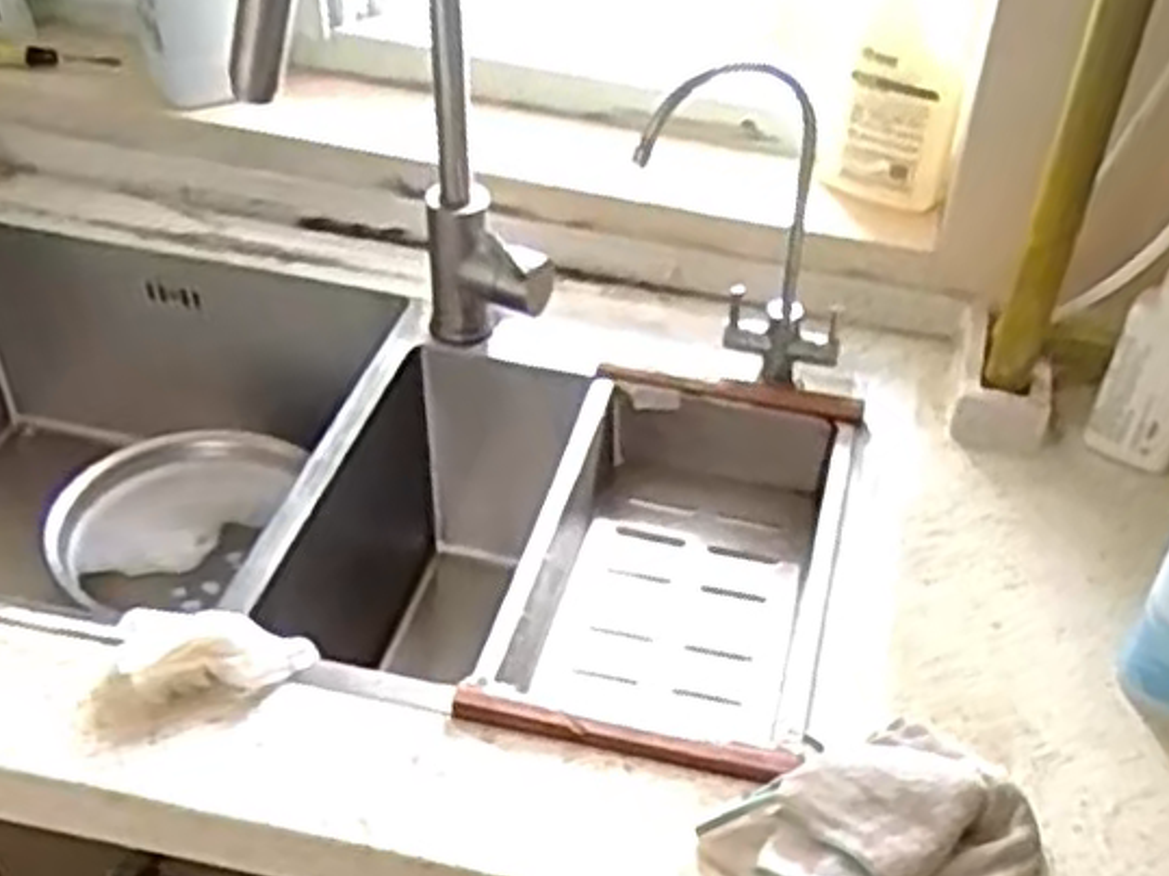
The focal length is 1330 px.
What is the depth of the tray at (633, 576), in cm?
93.0
